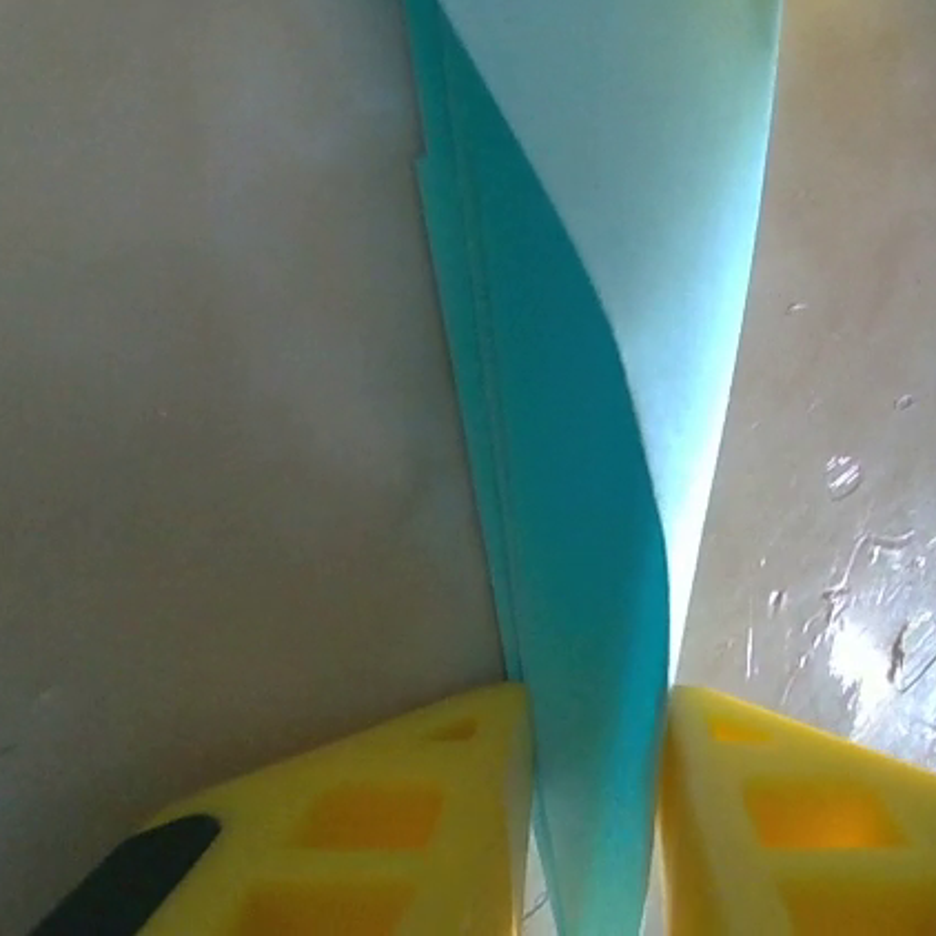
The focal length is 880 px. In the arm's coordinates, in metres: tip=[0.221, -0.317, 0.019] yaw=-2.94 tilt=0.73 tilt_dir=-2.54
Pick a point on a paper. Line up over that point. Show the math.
Paper: pixel (593, 9)
Going straight down, the gripper lands at: (593, 729)
Gap right in the picture ≈ -0.002 m
Gap up in the picture ≈ 0.072 m
Picture right, in the arm's axes = (cos(yaw), sin(yaw)) = (cos(-2.94), sin(-2.94)) = (-0.980, -0.200)
Picture up, in the arm's axes = (-sin(yaw), cos(yaw)) = (0.200, -0.980)
Move = gap right · picture right + gap up · picture up = -0.002 · (-0.980, -0.200) + 0.072 · (0.200, -0.980) = (0.016, -0.070) m
Target = tip + move = (0.221, -0.317) + (0.016, -0.070) = (0.237, -0.387) m
Distance to move = √(0.016² + (-0.070)²) = 0.072 m
Lined up to begin with (within 0.02 m)? 0.072 ≥ 0.02, so no
